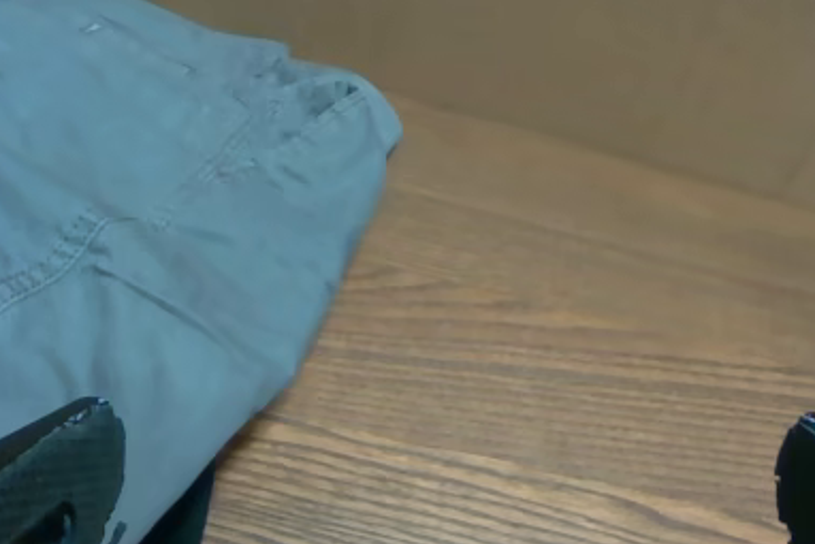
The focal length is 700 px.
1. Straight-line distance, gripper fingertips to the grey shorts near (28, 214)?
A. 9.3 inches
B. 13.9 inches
A. 9.3 inches
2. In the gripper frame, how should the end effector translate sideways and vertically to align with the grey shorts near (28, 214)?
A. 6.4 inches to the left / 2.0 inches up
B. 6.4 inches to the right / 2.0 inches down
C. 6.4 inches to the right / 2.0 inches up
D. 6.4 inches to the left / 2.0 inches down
D. 6.4 inches to the left / 2.0 inches down
